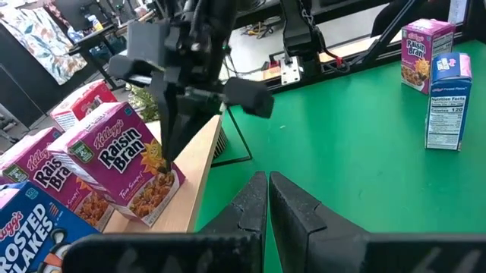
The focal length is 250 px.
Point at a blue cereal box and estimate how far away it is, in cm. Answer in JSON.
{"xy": [451, 64], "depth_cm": 32.3}
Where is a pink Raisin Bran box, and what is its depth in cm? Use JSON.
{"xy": [108, 149], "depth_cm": 22.8}
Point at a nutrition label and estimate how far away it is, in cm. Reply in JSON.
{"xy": [446, 113], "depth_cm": 33.2}
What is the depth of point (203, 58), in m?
0.244
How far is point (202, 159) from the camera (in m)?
0.330
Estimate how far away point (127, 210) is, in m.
0.253
